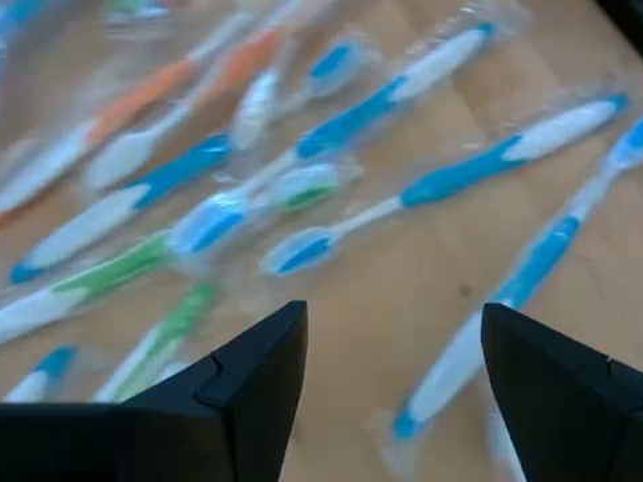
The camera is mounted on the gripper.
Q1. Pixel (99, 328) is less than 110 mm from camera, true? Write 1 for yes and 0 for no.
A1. 0

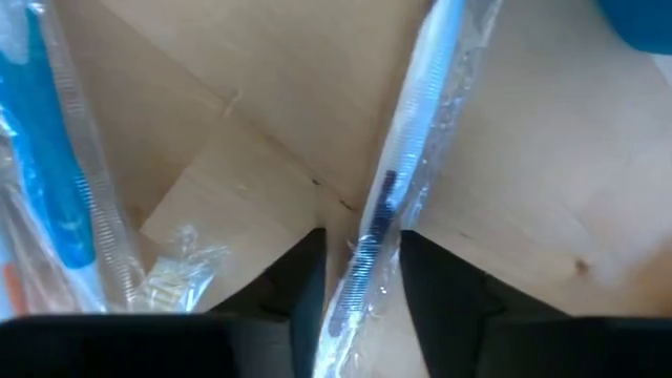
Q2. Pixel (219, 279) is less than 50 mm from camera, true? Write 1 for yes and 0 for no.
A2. 0

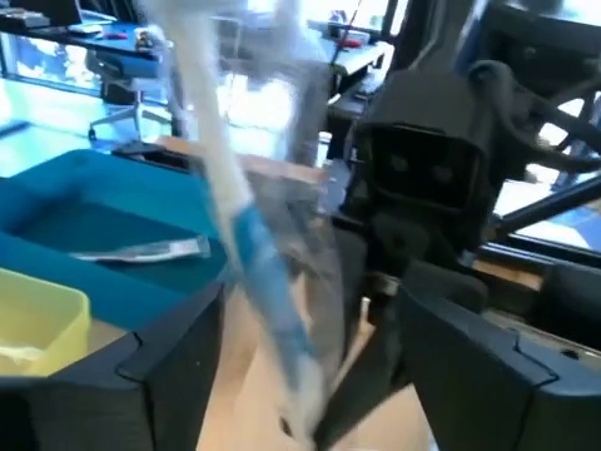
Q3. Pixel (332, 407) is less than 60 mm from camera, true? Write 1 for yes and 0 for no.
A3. 0

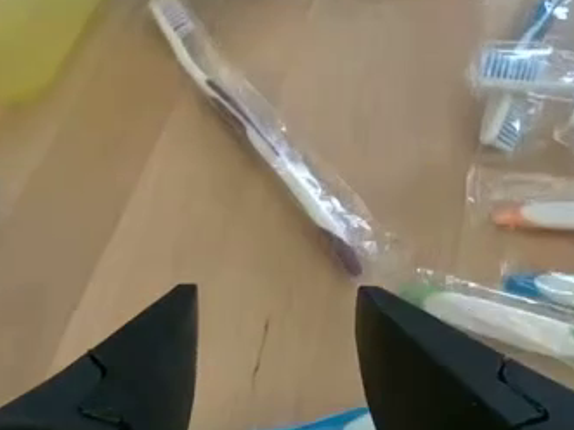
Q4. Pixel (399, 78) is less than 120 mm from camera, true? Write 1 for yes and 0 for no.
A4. 0

